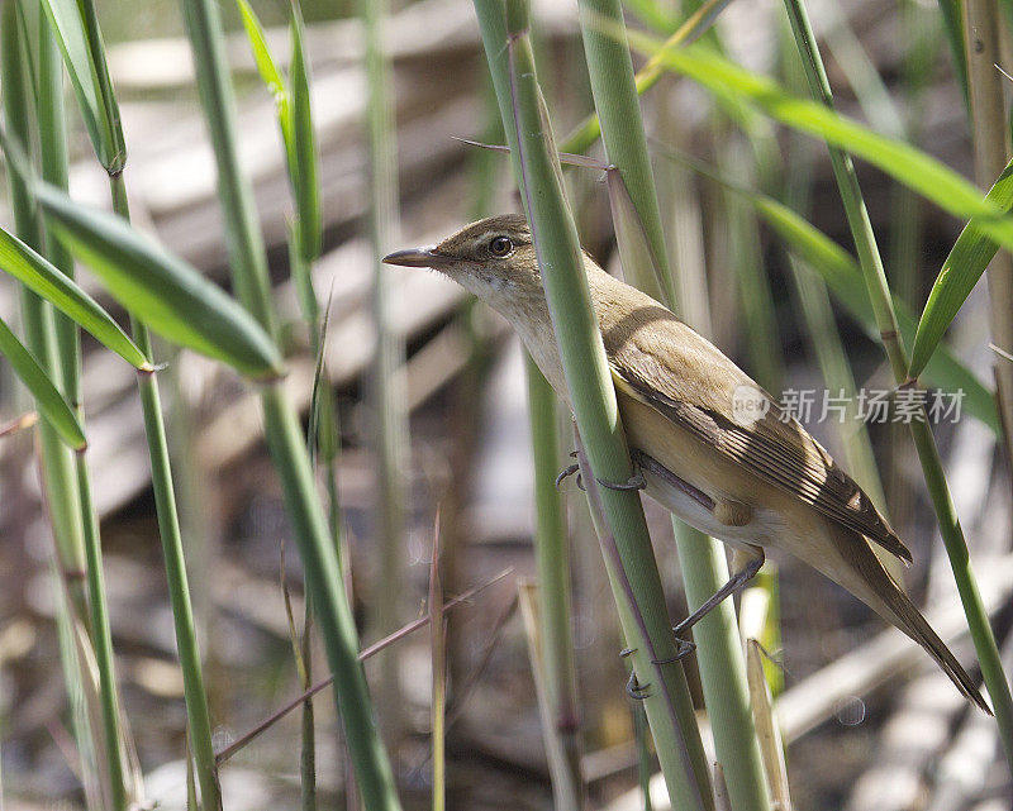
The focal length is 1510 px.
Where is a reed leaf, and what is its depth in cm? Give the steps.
Location: (855, 290)
Edges: (667, 151), (999, 424)
Size in pixels = √((999 - 667)² + (424 - 151)²) = 430 px
True size ≈ 11.4 cm
Depth = focal length × true size / size in pixels = 1510 × 11.4 / 430 = 40.0 cm
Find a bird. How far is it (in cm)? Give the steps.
Location: (698, 432)
Edges: (465, 229), (987, 705)
Size in pixels = √((987 - 465)² + (705 - 229)²) = 706 px
True size ≈ 19.3 cm
Depth = focal length × true size / size in pixels = 1510 × 19.3 / 706 = 41.3 cm
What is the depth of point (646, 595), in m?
0.33
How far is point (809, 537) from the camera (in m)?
0.42
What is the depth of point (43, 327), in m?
0.38
